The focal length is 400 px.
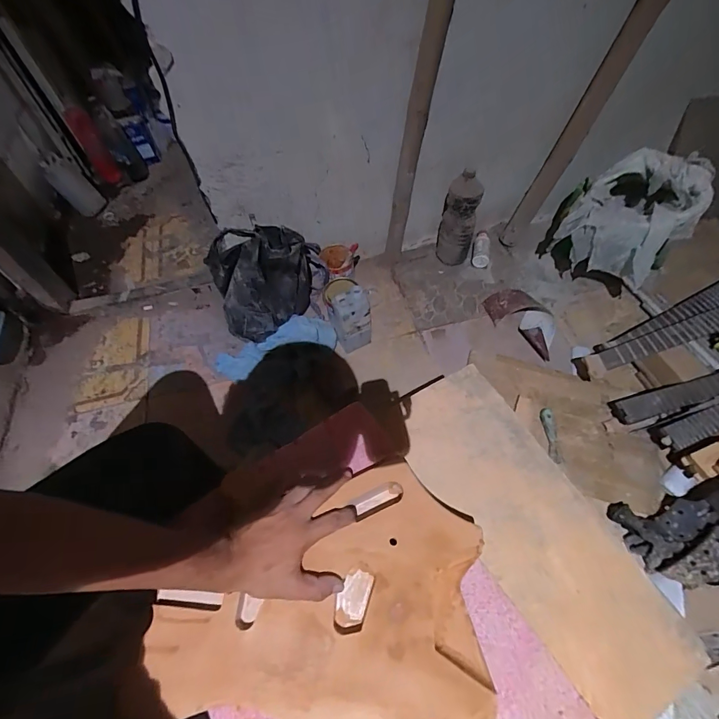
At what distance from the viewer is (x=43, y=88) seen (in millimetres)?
1299

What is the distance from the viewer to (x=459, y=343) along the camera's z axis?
1155mm

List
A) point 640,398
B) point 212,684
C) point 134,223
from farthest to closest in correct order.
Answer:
point 134,223
point 640,398
point 212,684

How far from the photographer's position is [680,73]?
1.147 m

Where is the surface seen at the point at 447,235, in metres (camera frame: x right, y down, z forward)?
(0.274, -0.383, 1.225)

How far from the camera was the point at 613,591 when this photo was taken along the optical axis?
19.07 inches

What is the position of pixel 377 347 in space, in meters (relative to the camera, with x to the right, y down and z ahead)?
(0.053, -0.036, 1.166)

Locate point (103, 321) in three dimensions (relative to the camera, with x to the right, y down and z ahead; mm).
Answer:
(-793, -118, 1227)

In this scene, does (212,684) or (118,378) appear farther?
(118,378)

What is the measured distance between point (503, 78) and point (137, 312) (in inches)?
48.26

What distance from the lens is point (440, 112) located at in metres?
0.991

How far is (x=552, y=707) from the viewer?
16.60 inches

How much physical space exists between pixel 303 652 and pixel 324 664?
2.5 centimetres

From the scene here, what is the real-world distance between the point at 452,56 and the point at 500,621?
1041mm

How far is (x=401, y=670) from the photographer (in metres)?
0.404

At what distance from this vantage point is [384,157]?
3.537 feet

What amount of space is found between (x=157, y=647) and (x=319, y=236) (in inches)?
43.77

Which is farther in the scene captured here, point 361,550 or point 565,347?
point 565,347

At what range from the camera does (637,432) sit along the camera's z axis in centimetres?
98.0

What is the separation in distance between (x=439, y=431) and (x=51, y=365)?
3.872 ft

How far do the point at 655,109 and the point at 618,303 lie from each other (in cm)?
61.9

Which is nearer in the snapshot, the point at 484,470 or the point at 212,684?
the point at 212,684

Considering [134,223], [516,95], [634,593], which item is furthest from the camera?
[134,223]
